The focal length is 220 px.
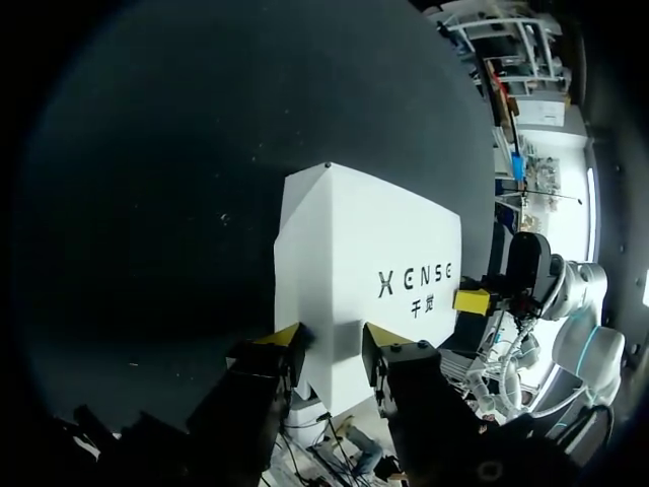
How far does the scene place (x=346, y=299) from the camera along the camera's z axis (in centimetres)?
10.8

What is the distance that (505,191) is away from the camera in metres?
2.801

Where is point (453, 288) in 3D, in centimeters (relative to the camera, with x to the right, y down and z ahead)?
(13.4, 4.2, 21.0)

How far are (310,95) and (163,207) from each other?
0.121 metres

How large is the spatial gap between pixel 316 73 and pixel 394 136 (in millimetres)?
99

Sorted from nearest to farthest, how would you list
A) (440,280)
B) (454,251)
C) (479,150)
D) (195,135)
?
(195,135) < (440,280) < (454,251) < (479,150)

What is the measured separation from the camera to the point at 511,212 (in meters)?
2.829

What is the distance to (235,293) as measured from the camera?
11.7 centimetres

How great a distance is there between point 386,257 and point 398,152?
124 millimetres

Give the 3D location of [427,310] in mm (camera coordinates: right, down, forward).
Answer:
(82, 52, 169)

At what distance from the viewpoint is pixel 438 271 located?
17.7 cm

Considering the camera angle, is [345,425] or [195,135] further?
[345,425]

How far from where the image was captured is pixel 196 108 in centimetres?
8.2

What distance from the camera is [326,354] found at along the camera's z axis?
0.352ft

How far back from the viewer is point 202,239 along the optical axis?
0.101m

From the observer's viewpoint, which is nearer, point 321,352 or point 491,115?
point 321,352

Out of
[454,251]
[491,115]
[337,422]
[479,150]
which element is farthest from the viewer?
[337,422]

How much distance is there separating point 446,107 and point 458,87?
5.95 inches

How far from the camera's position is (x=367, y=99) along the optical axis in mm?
156

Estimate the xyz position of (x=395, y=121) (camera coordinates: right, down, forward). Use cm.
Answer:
(6.3, -13.2, 18.3)

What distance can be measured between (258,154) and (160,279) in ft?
0.298

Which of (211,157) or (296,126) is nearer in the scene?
(211,157)

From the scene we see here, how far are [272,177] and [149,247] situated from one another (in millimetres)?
83
